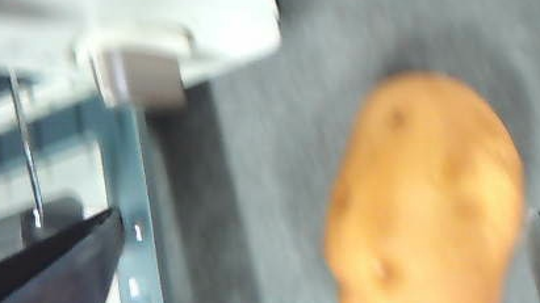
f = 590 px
Is the gripper lined up with the round orange-brown potato at (426, 210) to within 1.5 cm?
no
Looking down the gripper's axis, how far ahead of the tips is the round orange-brown potato at (426, 210), in cm?
approx. 4.4 cm
